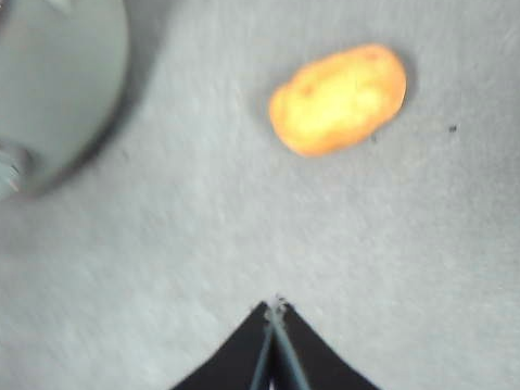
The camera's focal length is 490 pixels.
[request] Longest visible extent of the orange-brown potato @ (343, 95)? A rough figure will do. Use a full sentence.
[reply] The object referred to as the orange-brown potato @ (343, 95) is roughly 93 millimeters long.
[request] Any idea how wide the orange-brown potato @ (343, 95) is? A rough figure will do. Use a full sentence.
[reply] The width of the orange-brown potato @ (343, 95) is 58 millimeters.
[request] the depth at the orange-brown potato @ (343, 95)? A rough figure will do. Use a full sentence.
[reply] The distance from the camera to the orange-brown potato @ (343, 95) is 308 millimeters.
